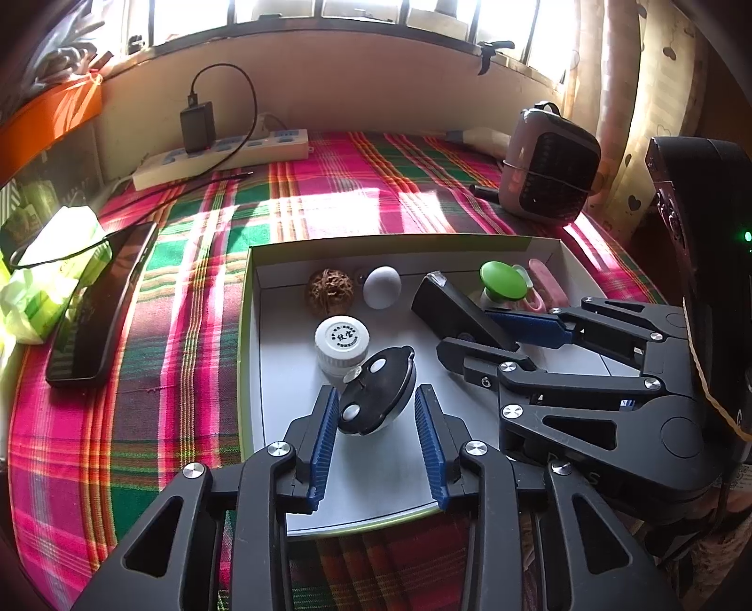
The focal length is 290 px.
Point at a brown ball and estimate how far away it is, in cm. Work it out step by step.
Pixel: (330, 289)
Endpoints: (305, 293), (354, 293)
Apparent span = 354 - 305 = 49 px
Actual span ≈ 2.7 cm
Distance = focal length × actual span / apparent span = 290 × 2.7 / 49 = 16.0 cm
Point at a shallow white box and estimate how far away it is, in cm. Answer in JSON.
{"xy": [377, 484], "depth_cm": 11.5}
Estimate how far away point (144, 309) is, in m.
0.157
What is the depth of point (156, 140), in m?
0.306
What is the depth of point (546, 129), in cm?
20.4
